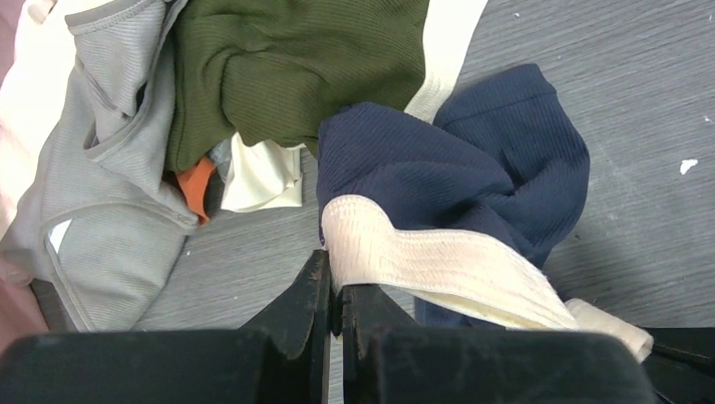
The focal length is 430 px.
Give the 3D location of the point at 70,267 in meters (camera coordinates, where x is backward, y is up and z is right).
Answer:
(-0.277, -0.043, -0.190)

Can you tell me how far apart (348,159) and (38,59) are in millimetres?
213

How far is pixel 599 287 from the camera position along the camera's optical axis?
264 millimetres

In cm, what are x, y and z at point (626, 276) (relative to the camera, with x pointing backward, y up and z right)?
(-26.2, -4.4, 16.0)

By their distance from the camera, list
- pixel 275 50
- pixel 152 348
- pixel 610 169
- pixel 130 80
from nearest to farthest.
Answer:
pixel 152 348
pixel 130 80
pixel 275 50
pixel 610 169

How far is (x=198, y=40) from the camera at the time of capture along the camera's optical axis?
0.20m

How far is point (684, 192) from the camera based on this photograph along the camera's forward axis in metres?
0.26

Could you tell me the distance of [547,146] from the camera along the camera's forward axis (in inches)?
9.57

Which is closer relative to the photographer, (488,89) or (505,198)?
(505,198)

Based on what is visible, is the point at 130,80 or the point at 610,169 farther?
the point at 610,169

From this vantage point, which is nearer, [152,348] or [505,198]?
[152,348]

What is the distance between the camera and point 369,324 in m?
0.08

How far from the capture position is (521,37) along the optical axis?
0.26 meters

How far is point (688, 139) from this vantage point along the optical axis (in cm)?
25.3

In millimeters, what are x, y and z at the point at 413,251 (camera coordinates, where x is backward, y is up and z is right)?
(-133, -15, 17)

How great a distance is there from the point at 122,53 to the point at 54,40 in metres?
0.10

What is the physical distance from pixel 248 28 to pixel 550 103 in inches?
6.61

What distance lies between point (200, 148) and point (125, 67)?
0.06 meters

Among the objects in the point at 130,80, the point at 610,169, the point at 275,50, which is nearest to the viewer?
the point at 130,80

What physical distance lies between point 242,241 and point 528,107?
19.8 cm

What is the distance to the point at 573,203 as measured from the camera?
228 mm

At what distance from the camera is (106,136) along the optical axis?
0.728 feet

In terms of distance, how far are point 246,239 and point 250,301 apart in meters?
0.04
